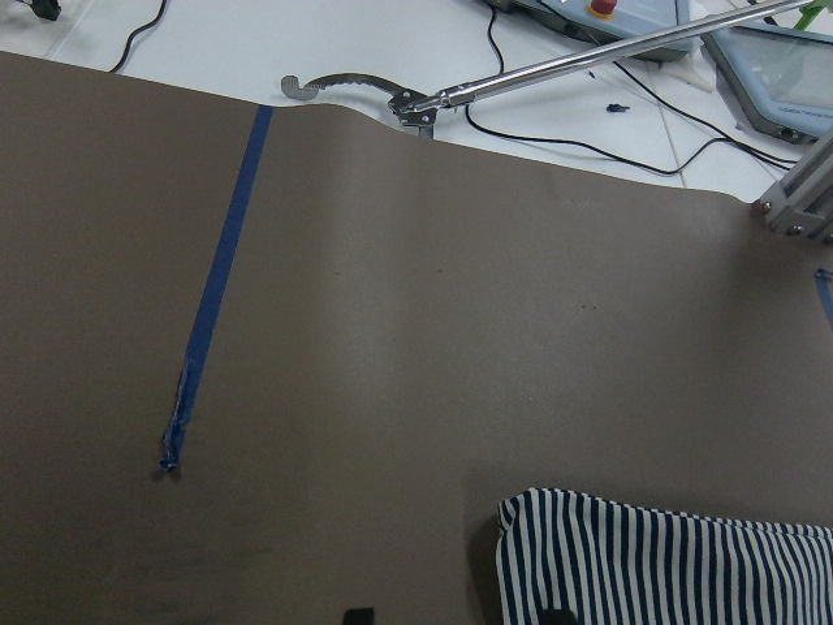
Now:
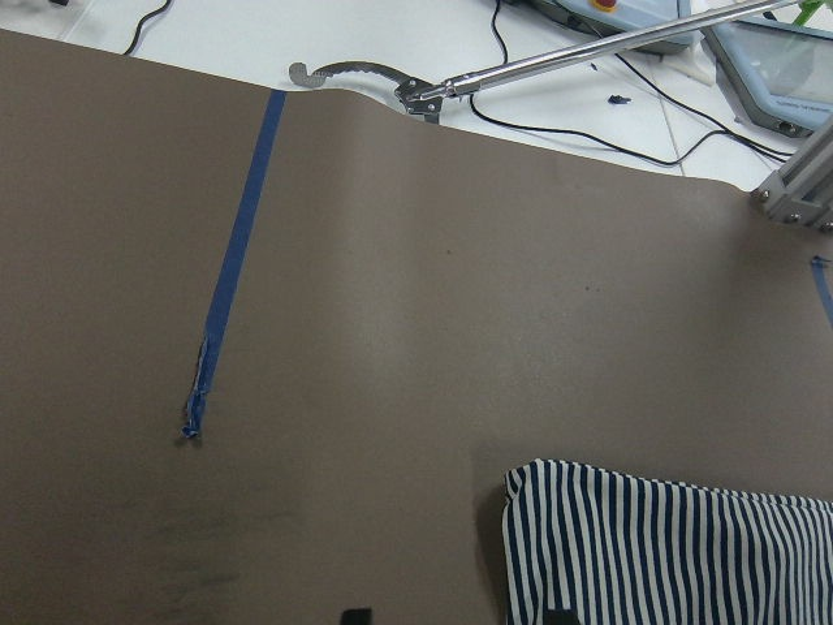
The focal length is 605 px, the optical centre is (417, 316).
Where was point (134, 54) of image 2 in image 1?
[122, 71]
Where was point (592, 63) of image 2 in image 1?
[590, 71]
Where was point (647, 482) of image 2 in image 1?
[646, 512]
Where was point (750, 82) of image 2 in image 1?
[751, 89]
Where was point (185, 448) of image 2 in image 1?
[163, 482]
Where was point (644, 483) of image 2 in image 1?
[643, 513]
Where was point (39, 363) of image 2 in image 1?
[13, 394]
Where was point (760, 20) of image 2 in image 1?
[761, 25]
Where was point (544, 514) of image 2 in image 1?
[539, 547]
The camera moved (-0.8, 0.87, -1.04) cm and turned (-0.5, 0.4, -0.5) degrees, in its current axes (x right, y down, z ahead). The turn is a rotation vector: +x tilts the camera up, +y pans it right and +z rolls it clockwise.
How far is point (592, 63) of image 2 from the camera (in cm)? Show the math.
Match in image 1: (590, 71)
Lens distortion: small
Without the rotation = (590, 71) rotated by (0.5, -0.4, 0.5) degrees = (588, 67)
Parallax in x = 588 - 592 = -4 px, too small to triangulate
Estimated depth: about 73.1 cm
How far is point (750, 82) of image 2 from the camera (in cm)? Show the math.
Match in image 1: (751, 89)
Lens distortion: small
Without the rotation = (751, 89) rotated by (0.5, -0.4, 0.5) degrees = (749, 87)
Parallax in y = 87 - 82 = 5 px, too small to triangulate
Estimated depth: about 74.3 cm
